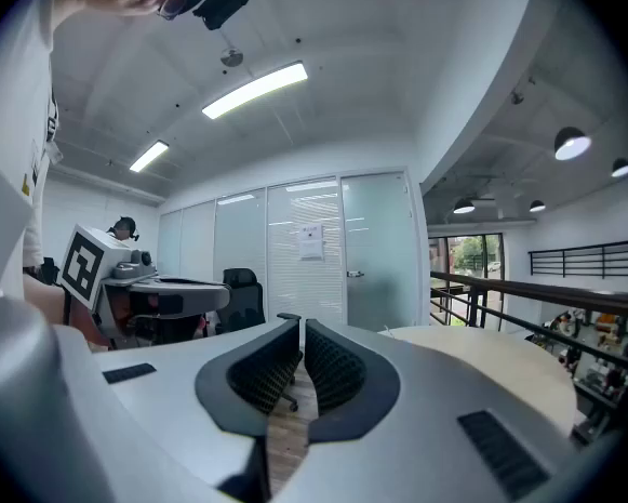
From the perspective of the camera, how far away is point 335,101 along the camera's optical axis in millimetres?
2004

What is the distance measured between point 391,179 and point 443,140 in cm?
85.6

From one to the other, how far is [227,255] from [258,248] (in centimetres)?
65.6

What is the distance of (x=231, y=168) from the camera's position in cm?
261.2

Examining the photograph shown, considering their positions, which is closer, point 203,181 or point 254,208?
point 254,208

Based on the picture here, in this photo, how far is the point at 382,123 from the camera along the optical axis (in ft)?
6.387

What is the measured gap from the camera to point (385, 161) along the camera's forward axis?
1.945m

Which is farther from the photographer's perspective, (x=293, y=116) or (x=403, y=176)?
(x=293, y=116)

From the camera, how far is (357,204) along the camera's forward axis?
2.082 m

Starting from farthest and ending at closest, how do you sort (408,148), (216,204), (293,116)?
(216,204), (293,116), (408,148)

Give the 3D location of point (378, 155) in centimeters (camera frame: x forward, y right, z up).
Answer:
(197.0, 90.4, 131.1)

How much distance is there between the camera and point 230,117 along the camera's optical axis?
210.5 centimetres

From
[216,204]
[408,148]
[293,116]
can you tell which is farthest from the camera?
[216,204]

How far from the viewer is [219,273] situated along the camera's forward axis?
8.533 ft

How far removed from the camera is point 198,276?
9.050 feet

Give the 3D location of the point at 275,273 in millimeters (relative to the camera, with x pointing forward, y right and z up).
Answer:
(2327, -565, -317)

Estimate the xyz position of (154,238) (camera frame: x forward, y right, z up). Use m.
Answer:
(3.234, -4.236, 0.304)

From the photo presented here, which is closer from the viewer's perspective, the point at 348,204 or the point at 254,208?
the point at 348,204

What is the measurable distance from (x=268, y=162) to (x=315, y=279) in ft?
6.535

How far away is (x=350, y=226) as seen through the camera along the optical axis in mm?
2100

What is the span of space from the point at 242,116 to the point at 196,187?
70.32 inches

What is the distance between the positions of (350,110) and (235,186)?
2317 mm

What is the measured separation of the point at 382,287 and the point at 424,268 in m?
0.564
